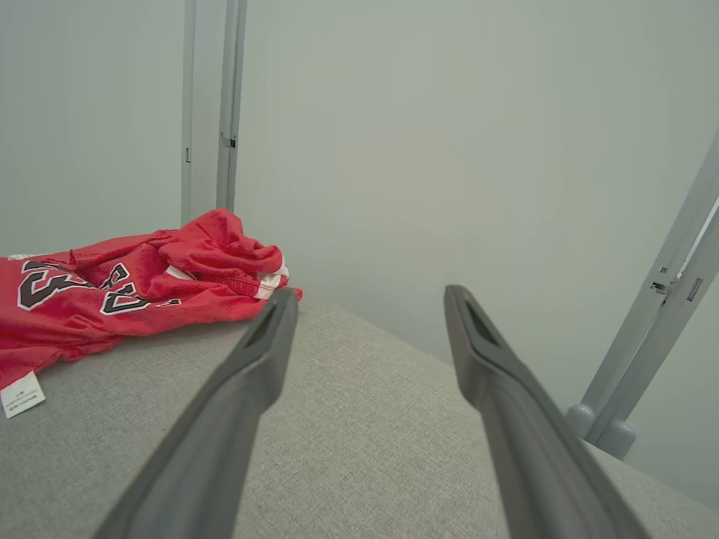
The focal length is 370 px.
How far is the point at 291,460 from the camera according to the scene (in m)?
0.263

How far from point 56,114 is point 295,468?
2.608 feet

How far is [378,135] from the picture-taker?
0.742m

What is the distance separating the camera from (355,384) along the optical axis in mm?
357

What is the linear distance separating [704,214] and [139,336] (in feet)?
2.329

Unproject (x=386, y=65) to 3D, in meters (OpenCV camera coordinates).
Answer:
(0.051, -0.390, 0.700)

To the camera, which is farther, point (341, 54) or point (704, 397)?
point (341, 54)

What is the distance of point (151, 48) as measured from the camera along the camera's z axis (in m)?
0.764

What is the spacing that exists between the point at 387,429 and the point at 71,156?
80.5 cm

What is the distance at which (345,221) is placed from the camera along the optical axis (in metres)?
0.833

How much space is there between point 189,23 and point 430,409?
944 millimetres

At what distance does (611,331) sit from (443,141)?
1.379ft

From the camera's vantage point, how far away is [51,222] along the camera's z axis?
28.50 inches

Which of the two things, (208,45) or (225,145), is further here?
(225,145)

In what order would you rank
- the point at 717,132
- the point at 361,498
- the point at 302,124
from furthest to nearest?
the point at 302,124
the point at 717,132
the point at 361,498

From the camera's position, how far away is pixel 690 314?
519 mm

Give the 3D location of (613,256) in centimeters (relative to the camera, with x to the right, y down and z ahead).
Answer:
(38.6, -2.0, 55.7)

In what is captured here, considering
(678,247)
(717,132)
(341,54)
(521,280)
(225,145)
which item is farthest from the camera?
(225,145)

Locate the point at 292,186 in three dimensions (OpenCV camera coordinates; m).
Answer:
(-0.164, -0.205, 0.904)

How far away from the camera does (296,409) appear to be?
311 mm

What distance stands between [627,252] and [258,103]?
838 millimetres

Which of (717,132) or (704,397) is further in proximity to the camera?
(704,397)

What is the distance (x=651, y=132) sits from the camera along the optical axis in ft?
1.646
